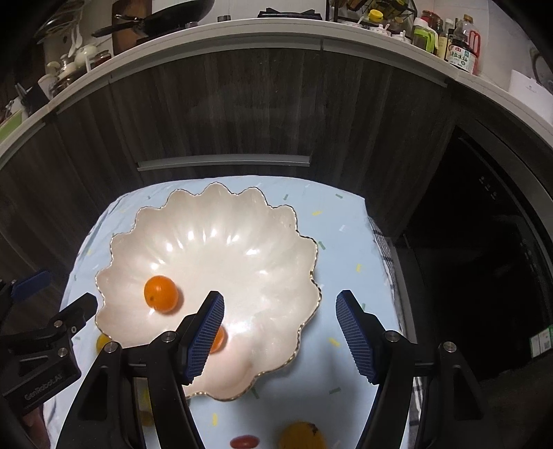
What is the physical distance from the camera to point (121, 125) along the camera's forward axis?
0.46 m

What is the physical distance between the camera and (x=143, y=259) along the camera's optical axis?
0.881ft

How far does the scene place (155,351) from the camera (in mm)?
61

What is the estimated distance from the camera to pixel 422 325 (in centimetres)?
56.2

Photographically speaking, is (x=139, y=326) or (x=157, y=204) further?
(x=157, y=204)

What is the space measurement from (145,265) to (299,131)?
476 mm

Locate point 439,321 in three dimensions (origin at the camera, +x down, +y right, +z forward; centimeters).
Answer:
(25.6, 49.3, 48.8)

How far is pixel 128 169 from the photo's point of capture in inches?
23.31

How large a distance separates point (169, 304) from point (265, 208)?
7.10 inches

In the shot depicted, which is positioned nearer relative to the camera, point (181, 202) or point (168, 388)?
point (168, 388)

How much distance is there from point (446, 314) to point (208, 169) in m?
0.85

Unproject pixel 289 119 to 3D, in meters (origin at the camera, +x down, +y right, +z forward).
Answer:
(-0.306, 0.025, 0.485)

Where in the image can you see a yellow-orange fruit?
[302,435]

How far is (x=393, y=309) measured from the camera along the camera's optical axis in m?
0.24

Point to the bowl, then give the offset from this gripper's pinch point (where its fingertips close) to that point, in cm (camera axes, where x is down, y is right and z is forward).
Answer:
(225, 242), offset (-3.1, -8.2, 18.0)

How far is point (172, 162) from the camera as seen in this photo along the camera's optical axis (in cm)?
58.3

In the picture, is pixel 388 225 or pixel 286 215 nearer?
pixel 286 215

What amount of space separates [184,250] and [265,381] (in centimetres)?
21.8

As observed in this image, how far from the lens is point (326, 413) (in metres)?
0.17

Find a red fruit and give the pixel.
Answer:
[244, 441]
